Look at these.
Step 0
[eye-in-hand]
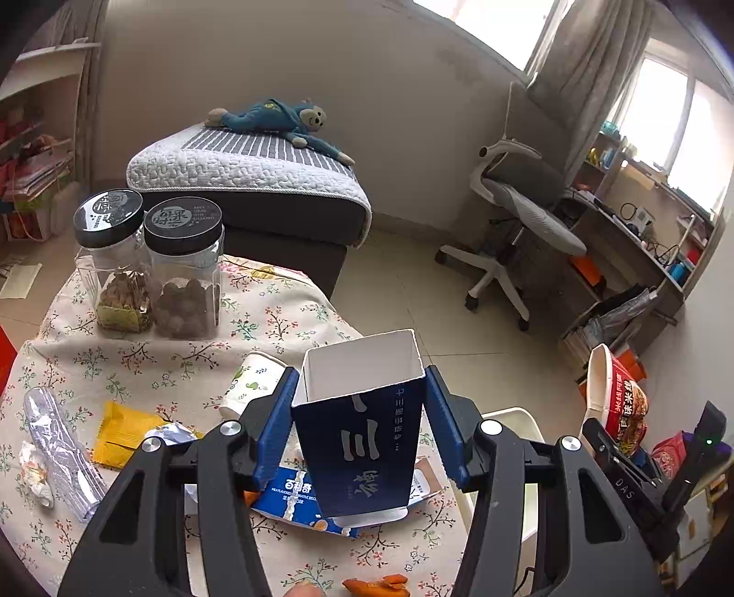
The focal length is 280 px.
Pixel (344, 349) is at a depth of 12.5 cm.
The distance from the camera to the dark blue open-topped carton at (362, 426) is 10.9 cm.
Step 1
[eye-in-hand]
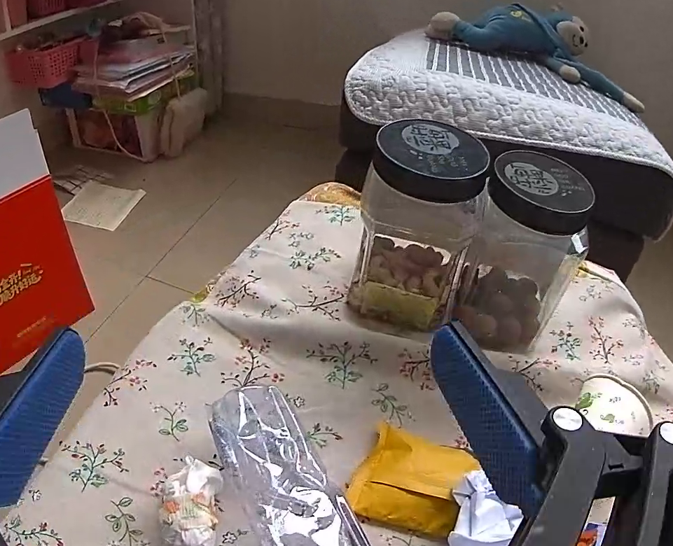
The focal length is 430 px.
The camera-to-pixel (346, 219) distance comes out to 49.3 cm.
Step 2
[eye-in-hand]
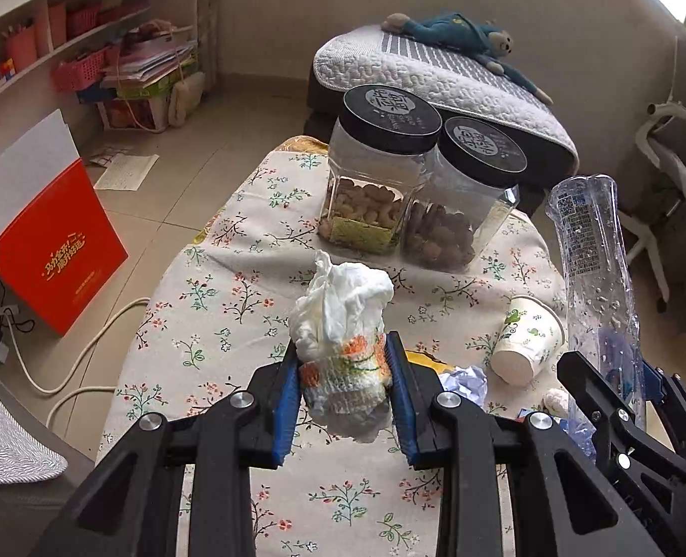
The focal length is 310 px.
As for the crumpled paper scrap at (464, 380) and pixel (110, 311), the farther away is pixel (110, 311).
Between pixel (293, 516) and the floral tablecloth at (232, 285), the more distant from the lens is the floral tablecloth at (232, 285).
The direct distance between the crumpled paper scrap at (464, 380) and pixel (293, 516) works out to 18.4 cm.
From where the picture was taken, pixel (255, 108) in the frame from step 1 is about 127.9 cm away.
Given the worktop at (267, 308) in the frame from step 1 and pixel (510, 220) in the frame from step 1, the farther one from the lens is the worktop at (267, 308) in the frame from step 1.
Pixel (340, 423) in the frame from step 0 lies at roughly 10.6 cm from the camera.
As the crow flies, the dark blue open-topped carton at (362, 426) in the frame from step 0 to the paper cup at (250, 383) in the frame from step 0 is 19.4 cm.
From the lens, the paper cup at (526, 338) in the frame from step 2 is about 26.6 cm away.
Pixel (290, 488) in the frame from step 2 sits 21.0 cm from the camera.
